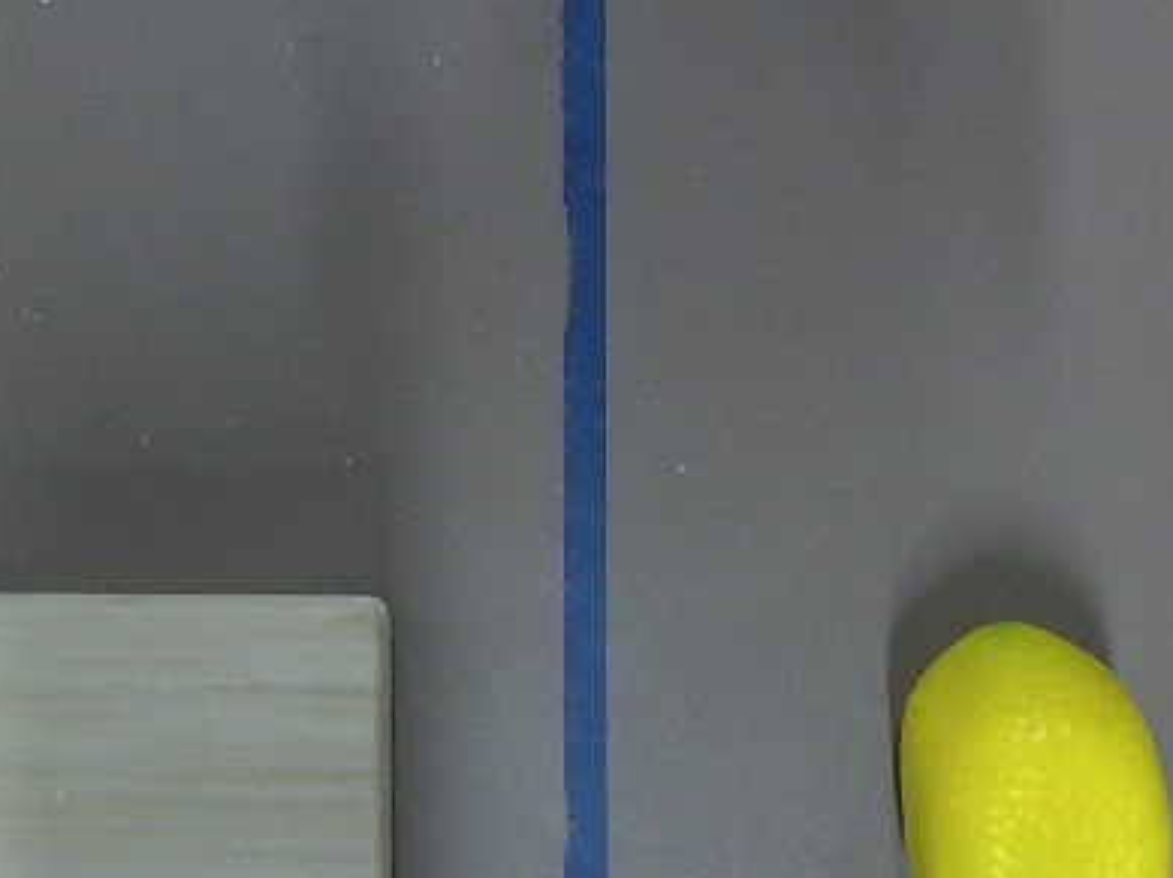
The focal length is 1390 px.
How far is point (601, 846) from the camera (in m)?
0.326
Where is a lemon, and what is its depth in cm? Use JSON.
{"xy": [1038, 819], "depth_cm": 28.3}
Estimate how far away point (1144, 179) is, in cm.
32.5
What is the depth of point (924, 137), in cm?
32.5
